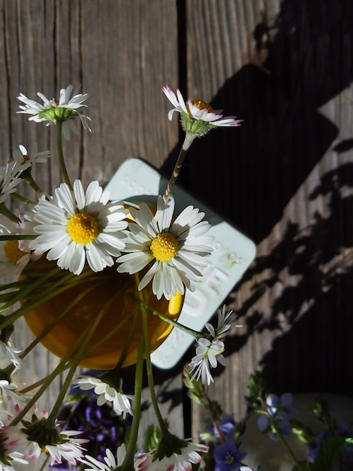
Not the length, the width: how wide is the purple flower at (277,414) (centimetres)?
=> About 1.0 centimetres
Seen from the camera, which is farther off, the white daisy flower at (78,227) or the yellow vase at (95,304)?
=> The yellow vase
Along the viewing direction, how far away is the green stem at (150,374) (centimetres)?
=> About 20.5 centimetres
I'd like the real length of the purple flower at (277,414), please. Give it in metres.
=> About 0.015 metres
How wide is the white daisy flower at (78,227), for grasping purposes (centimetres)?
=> About 2.3 centimetres
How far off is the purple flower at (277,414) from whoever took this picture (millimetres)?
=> About 269 millimetres
